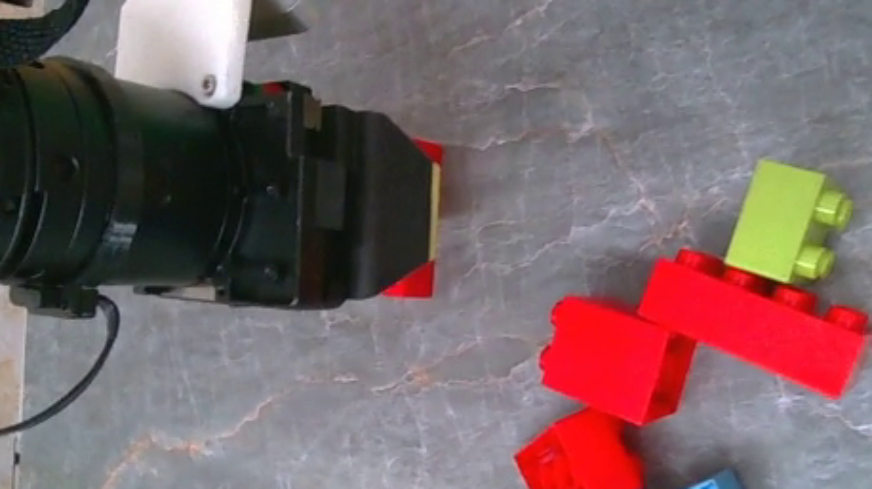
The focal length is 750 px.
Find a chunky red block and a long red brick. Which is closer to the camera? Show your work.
Chunky red block: pixel (617, 358), depth ≈ 23.6 cm
Long red brick: pixel (756, 322), depth ≈ 21.3 cm
Depths: 21.3 < 23.6
Answer: long red brick
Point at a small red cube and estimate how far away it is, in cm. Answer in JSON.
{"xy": [579, 463], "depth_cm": 24.2}
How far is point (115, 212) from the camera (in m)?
0.178
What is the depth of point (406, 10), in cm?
31.8
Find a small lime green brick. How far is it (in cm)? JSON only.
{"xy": [789, 221], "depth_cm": 20.9}
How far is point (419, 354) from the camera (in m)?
0.317
